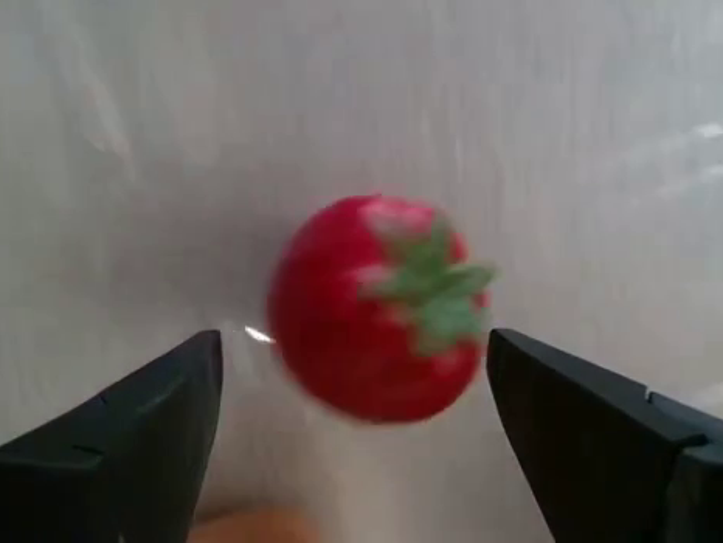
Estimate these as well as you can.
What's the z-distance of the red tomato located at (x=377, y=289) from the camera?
The camera is separated from the red tomato located at (x=377, y=289) by 132mm.
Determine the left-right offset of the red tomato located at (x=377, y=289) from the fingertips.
Lining my fingers up with the red tomato located at (x=377, y=289) takes a sideways move of 6mm right.
